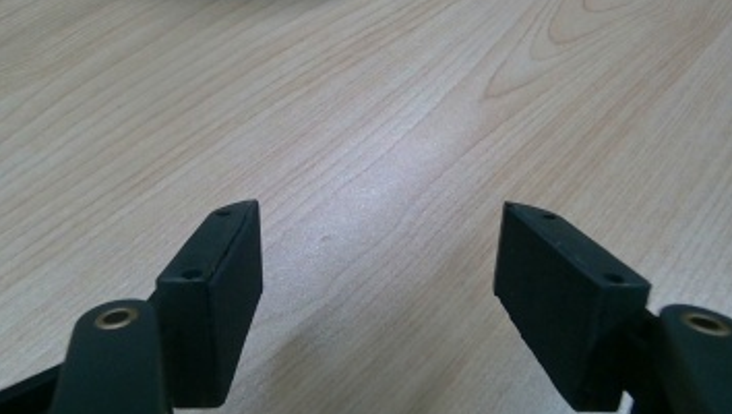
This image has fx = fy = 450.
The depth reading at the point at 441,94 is 17.3cm.
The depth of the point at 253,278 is 9.2cm.
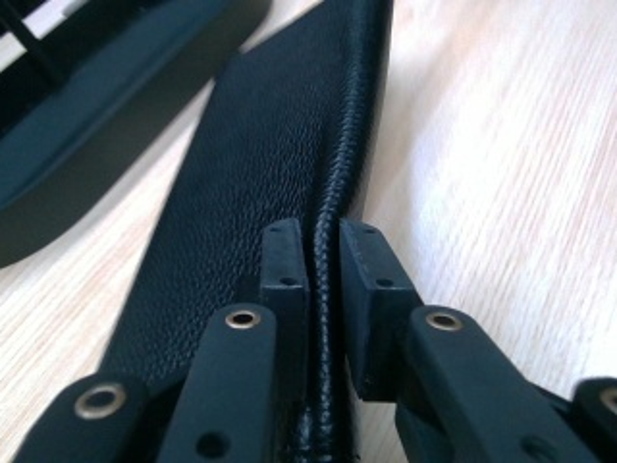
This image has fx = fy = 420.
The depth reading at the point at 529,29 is 20.2cm.
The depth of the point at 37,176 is 25.1cm.
